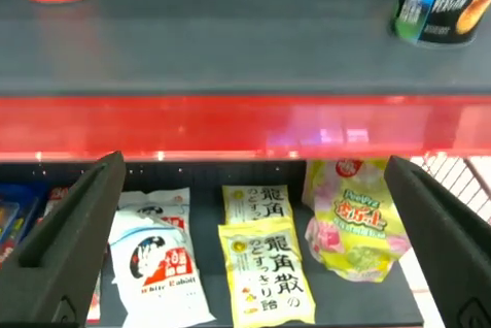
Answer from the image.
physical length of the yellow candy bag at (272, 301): 17.6 centimeters
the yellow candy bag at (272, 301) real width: 11.4 centimeters
